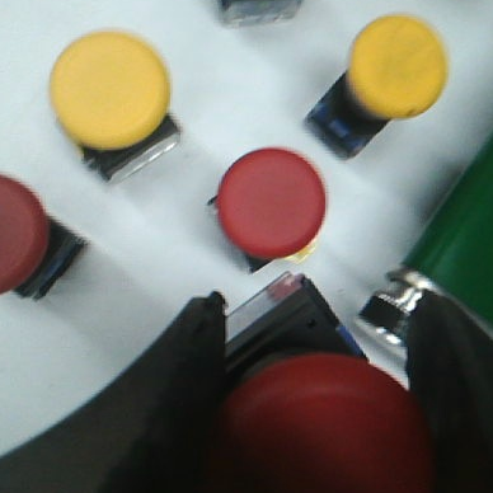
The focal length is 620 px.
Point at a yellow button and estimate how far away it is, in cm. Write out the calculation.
Pixel: (109, 90)
Endpoints: (88, 34), (132, 144)
Size in the image = √((132 - 88)² + (144 - 34)²) = 118 px
True size ≈ 3.8 cm
Depth = focal length · true size / size in the image = 620 · 3.8 / 118 = 20.0 cm
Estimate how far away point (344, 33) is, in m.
0.305
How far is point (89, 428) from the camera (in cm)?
7.6
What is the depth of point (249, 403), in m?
0.105
